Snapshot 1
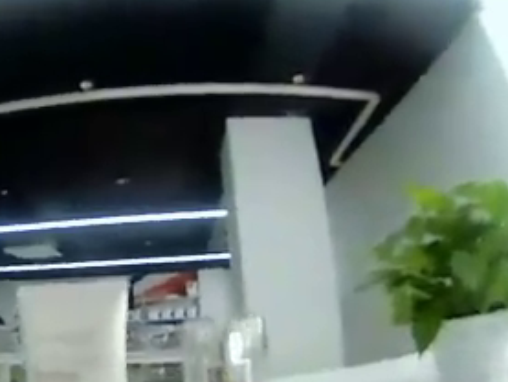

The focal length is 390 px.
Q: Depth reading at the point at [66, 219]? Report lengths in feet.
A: about 15 ft
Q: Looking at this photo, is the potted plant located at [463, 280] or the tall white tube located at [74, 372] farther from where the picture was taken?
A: the potted plant
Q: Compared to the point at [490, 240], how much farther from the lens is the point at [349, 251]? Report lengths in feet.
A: about 12 ft
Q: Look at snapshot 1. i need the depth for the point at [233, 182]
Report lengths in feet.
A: about 10 ft
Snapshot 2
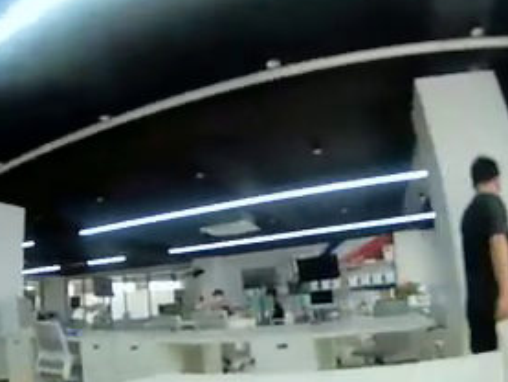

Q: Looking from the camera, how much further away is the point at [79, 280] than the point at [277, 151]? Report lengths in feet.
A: about 2 ft
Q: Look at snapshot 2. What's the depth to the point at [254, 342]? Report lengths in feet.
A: about 8 ft
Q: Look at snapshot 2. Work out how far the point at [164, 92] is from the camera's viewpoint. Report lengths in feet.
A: about 10 ft
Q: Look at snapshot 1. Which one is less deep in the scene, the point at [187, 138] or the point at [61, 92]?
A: the point at [61, 92]
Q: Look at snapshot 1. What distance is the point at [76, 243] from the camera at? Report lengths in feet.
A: about 17 ft
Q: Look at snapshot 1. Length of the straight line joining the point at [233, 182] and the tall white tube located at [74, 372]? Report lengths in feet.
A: about 9 ft
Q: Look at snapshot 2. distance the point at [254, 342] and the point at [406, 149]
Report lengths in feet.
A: about 9 ft
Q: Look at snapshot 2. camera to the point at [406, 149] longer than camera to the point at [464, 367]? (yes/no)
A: yes
